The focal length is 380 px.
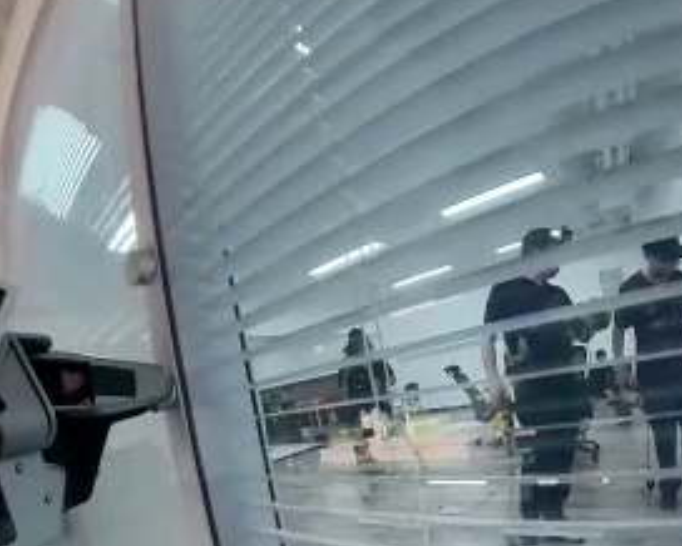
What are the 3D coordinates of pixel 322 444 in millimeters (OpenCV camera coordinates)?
(-9, 98, 203)

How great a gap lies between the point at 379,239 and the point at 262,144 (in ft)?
0.371

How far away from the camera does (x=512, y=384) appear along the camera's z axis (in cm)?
15.1

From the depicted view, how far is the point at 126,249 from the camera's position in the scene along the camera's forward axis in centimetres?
34.6

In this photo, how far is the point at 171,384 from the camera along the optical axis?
0.266m

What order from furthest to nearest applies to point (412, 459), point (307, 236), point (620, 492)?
point (307, 236) > point (412, 459) > point (620, 492)

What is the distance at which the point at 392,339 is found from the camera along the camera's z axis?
0.187 metres

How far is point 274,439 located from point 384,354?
0.099 m

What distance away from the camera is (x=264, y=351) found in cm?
23.8

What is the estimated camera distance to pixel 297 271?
228mm

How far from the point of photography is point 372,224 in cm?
20.0

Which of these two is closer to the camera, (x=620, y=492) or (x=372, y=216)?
(x=620, y=492)

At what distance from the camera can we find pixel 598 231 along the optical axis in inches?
5.38

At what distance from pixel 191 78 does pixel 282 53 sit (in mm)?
109

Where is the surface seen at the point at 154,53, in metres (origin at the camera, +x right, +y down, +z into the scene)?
(-0.175, -0.232, 0.352)

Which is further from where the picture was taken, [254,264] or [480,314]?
[254,264]

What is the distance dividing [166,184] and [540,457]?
329mm
